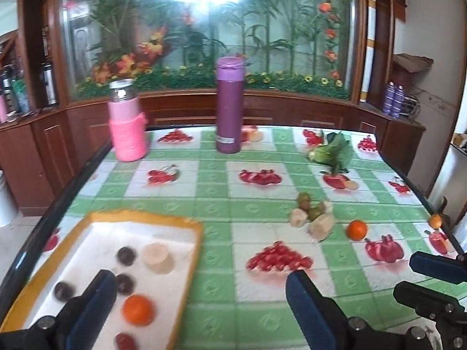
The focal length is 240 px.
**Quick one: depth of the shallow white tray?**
about 33.3 centimeters

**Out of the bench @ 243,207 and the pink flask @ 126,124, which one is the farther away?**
the pink flask

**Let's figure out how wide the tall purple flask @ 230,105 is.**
about 5.8 centimeters

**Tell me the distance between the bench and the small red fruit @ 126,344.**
about 28.0 centimeters

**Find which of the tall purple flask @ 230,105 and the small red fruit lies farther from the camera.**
the tall purple flask

